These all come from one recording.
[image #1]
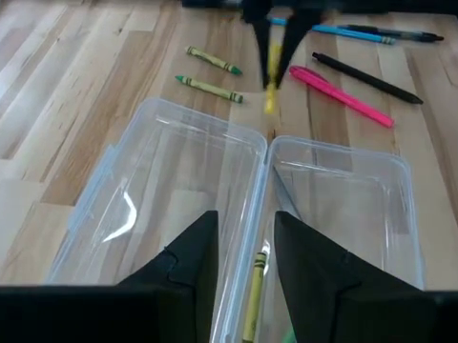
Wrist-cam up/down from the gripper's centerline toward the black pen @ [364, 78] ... up
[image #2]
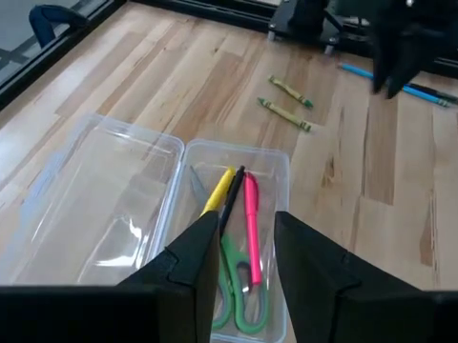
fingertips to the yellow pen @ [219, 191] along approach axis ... 26.0 cm
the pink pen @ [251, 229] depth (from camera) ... 35.5 cm
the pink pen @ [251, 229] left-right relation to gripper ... right
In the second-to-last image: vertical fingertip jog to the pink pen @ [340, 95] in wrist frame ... up: 1.7 cm
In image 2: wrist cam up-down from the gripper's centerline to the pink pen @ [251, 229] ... down: 12.5 cm
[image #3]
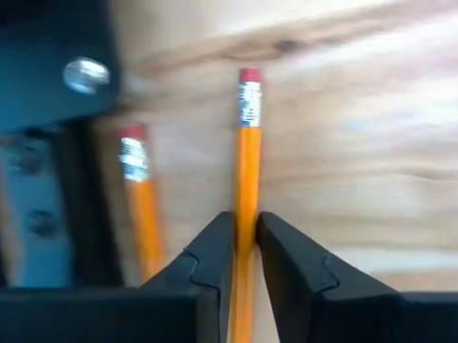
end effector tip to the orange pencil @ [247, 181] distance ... 1.7 cm
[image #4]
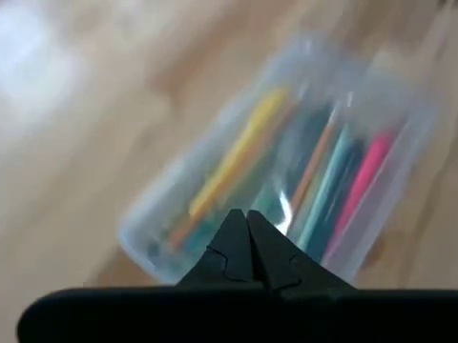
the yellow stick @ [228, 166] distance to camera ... 24.2 cm
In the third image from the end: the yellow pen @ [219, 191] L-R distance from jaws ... left: 1.5 cm
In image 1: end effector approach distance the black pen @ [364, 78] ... 33.1 cm
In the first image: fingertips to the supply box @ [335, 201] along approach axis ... 18.8 cm
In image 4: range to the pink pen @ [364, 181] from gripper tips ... 16.6 cm
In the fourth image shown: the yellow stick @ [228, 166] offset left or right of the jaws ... left: 0.6 cm
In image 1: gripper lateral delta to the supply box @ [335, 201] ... right: 10.3 cm
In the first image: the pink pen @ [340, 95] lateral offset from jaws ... right: 13.6 cm
